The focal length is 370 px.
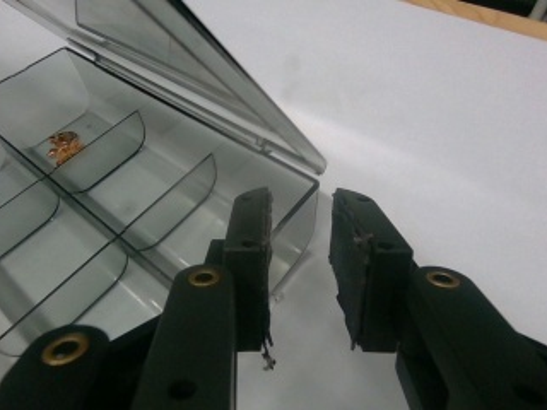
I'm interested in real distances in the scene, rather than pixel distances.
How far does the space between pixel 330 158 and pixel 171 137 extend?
0.090 meters

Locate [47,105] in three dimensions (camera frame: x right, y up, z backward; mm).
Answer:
(-138, 61, -221)

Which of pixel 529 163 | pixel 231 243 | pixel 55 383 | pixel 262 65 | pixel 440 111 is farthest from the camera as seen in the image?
pixel 262 65

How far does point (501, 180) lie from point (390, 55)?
0.407 ft

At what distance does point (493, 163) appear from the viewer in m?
0.205

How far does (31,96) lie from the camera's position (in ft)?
0.695

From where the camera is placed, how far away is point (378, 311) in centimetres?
7.8

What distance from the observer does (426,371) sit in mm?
66

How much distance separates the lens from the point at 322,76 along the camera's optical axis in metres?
0.259

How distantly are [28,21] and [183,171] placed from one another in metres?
0.259

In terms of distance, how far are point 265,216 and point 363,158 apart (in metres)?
0.135

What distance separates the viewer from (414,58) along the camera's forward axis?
265mm

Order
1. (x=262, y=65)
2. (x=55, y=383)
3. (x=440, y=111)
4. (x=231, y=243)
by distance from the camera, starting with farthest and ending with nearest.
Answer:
(x=262, y=65)
(x=440, y=111)
(x=231, y=243)
(x=55, y=383)

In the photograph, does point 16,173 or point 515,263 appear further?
point 16,173

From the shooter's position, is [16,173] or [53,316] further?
[16,173]

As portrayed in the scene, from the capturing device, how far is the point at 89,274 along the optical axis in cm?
15.6

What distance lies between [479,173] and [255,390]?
0.520 ft

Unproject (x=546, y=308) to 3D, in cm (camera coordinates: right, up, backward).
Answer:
(11.4, -4.3, -15.7)

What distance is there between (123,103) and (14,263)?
0.338 ft

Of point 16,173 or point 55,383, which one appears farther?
point 16,173

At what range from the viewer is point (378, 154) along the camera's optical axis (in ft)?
0.698

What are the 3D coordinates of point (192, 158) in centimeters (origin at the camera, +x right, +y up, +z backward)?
(-4.5, 2.6, -20.6)

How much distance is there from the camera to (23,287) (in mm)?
171
